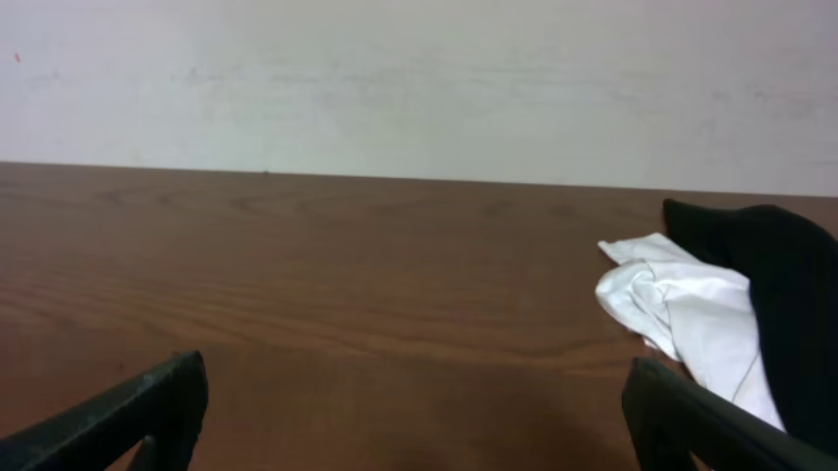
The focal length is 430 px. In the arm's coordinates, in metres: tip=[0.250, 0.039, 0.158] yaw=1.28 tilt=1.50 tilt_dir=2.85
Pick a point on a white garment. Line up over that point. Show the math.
White garment: at (676, 298)
Spot straight below the gripper: below the picture
Offset right in the picture ≈ 0.211 m
Offset up in the picture ≈ 0.221 m
Picture right, in the arm's axes = (cos(yaw), sin(yaw)) = (cos(1.28), sin(1.28)) = (0.287, 0.958)
Picture up, in the arm's axes = (-sin(yaw), cos(yaw)) = (-0.958, 0.287)
Move = offset right · picture right + offset up · picture up = 0.211 · (0.287, 0.958) + 0.221 · (-0.958, 0.287) = (-0.151, 0.266) m
Target = tip + move = (0.250, 0.039) + (-0.151, 0.266) = (0.099, 0.305) m
Distance to move = √((-0.151)² + 0.266²) = 0.306 m
Lined up before the move (within 0.02 m)? 0.306 ≥ 0.02, so no
